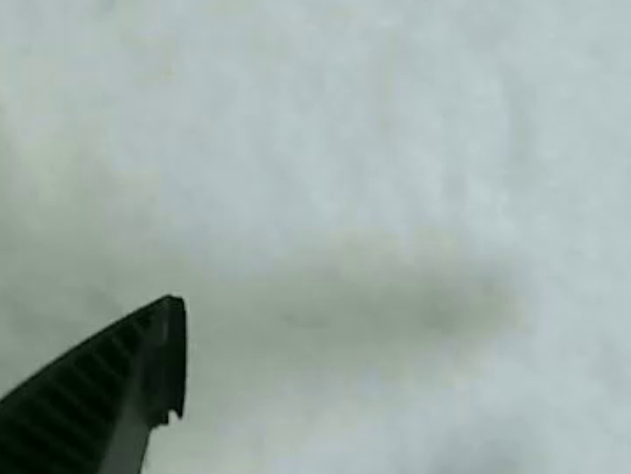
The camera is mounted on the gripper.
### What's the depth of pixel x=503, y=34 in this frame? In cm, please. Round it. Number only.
15

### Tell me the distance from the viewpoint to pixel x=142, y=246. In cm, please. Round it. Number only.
14

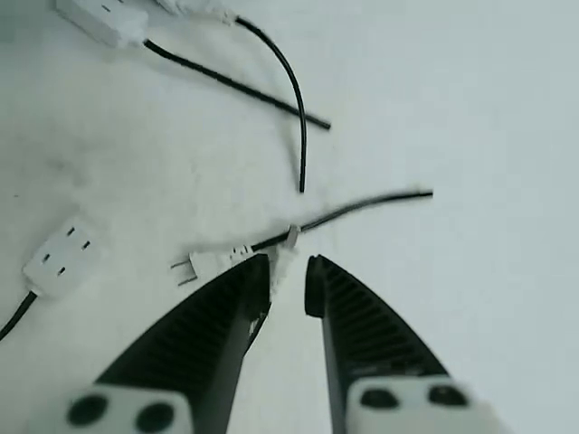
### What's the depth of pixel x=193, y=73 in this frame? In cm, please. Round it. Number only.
28

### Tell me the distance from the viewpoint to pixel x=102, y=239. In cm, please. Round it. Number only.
28

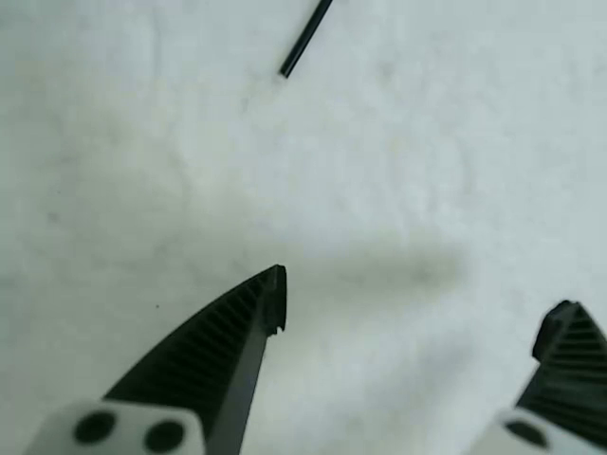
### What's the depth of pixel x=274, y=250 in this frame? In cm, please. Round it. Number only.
14

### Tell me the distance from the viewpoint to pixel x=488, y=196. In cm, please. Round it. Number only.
14

